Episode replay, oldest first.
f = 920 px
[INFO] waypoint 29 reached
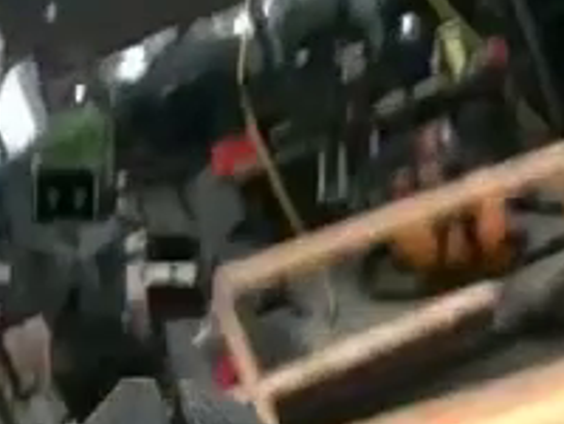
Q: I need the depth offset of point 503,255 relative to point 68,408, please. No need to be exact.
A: ~2.9 m
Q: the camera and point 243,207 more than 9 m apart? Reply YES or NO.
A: NO
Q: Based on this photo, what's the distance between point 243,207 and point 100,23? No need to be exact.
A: ~1.0 m
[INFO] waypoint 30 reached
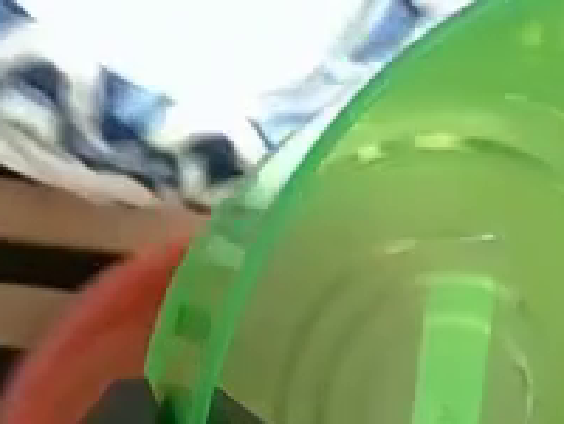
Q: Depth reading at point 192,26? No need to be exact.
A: ~0.2 m
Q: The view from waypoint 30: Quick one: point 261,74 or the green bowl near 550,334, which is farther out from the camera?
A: point 261,74
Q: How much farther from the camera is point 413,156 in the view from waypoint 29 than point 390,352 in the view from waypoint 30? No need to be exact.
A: 3.7 m
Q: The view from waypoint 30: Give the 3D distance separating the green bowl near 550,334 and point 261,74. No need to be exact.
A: ~0.1 m
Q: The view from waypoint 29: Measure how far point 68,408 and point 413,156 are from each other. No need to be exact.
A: ~3.2 m
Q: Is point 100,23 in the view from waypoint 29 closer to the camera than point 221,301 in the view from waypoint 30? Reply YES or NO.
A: NO
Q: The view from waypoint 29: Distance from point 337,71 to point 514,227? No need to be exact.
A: ~0.9 m
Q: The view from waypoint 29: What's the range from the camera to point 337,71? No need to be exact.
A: ~3.7 m
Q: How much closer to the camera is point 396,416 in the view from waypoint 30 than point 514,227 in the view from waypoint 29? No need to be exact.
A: 3.6 m
